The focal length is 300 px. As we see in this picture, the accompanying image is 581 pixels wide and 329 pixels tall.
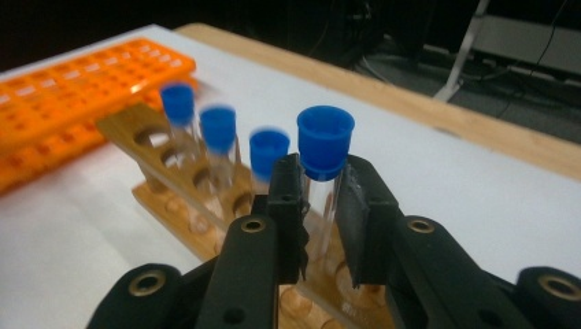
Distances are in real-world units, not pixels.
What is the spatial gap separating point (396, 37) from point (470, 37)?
515 mm

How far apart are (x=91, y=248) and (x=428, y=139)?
327 mm

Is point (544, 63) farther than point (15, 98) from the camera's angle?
Yes

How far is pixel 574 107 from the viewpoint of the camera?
1483 millimetres

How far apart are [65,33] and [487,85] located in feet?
6.37

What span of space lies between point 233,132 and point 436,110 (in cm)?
34.3

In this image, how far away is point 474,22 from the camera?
1323mm

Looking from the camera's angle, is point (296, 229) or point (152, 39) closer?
point (296, 229)

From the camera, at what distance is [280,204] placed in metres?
0.08

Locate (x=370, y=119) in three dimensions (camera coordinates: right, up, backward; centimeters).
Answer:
(9.3, 5.1, -34.4)

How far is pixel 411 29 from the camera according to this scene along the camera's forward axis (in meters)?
1.59

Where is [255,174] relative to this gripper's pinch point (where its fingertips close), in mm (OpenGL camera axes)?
(-23, 2, -10)

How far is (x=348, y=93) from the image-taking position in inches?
16.70

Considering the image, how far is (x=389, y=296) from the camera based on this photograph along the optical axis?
0.251ft

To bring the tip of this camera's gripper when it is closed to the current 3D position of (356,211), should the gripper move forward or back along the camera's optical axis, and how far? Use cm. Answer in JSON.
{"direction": "back", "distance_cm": 3.2}

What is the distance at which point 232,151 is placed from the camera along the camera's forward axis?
0.14 m

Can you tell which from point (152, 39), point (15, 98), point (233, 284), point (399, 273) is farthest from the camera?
point (152, 39)

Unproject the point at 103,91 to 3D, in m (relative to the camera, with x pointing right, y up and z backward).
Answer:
(-0.192, 0.075, -0.304)

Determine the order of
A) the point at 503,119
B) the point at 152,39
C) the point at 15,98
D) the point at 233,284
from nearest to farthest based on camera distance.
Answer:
the point at 233,284, the point at 15,98, the point at 152,39, the point at 503,119

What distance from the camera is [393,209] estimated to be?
7.5 cm

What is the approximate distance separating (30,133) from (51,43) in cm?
92.8

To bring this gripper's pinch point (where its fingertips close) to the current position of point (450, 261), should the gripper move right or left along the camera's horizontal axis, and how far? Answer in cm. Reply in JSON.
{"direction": "right", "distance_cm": 2.3}

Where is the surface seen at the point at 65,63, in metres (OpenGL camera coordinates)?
(-0.262, 0.117, -0.344)

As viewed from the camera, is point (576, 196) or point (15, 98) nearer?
point (576, 196)

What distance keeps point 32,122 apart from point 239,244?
11.80 inches

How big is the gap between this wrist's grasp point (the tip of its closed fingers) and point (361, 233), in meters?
0.04

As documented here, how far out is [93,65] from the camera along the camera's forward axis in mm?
345
